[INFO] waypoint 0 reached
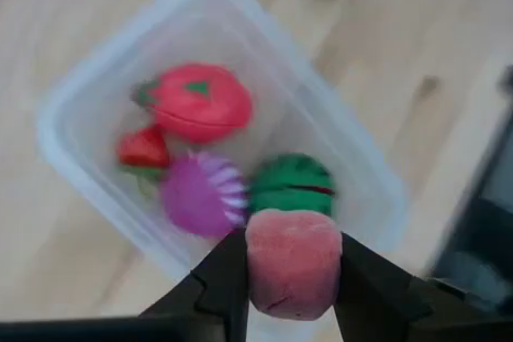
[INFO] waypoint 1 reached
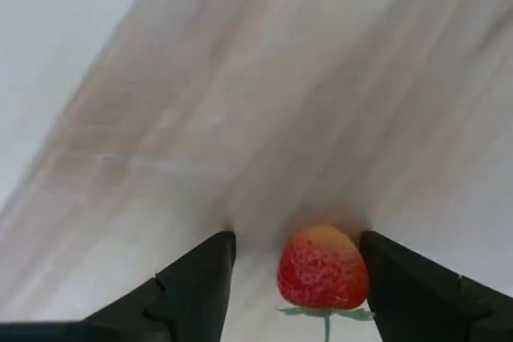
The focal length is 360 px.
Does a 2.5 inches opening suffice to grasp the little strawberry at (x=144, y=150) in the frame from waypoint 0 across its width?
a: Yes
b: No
a
